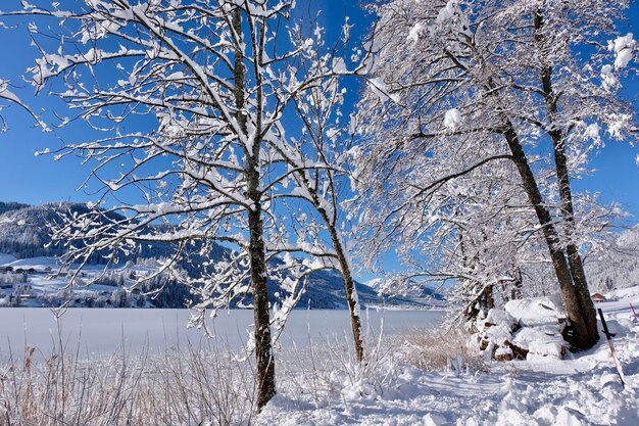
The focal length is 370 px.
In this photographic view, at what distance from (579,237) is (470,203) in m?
4.63

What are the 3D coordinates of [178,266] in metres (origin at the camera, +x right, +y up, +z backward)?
(-2.38, -0.89, -6.16)

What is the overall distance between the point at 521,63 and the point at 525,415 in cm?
599

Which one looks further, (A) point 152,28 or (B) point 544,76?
(B) point 544,76

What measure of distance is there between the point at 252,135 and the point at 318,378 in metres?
2.85

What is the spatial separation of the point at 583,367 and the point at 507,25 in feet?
21.4

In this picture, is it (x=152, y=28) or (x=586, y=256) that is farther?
(x=586, y=256)

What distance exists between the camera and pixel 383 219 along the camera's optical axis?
25.6 ft

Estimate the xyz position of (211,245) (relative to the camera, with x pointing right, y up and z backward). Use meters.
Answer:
(-1.86, -0.57, -6.33)

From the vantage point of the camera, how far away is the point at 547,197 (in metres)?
10.0

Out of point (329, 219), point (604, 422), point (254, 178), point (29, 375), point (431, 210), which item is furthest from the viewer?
point (431, 210)

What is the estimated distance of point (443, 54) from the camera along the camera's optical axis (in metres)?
7.55

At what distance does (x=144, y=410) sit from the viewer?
3447 millimetres

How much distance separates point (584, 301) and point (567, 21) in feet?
17.0

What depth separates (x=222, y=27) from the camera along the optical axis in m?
5.19

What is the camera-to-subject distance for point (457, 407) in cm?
334

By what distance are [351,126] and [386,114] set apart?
2.81 metres

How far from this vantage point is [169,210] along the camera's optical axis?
149 inches

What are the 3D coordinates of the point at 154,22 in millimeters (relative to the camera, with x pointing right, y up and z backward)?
(-1478, 1702, -3279)

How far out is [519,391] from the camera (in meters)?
3.70

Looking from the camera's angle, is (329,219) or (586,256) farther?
(586,256)

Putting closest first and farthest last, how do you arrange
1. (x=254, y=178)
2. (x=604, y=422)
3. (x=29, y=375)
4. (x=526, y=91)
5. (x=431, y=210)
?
(x=604, y=422) → (x=29, y=375) → (x=254, y=178) → (x=526, y=91) → (x=431, y=210)

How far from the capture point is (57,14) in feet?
9.55
